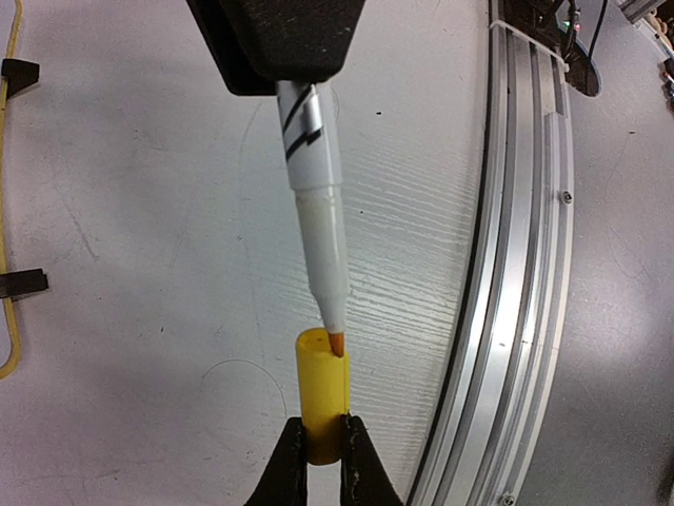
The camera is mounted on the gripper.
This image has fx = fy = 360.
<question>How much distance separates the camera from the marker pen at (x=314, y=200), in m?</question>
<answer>0.063 metres</answer>
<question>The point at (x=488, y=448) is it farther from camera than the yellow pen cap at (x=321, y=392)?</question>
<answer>yes</answer>
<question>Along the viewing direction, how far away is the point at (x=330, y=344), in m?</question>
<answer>0.076 metres</answer>
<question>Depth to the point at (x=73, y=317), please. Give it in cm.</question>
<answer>17.8 centimetres</answer>
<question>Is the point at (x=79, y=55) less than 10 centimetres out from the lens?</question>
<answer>no</answer>
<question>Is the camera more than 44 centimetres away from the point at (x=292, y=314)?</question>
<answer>no</answer>
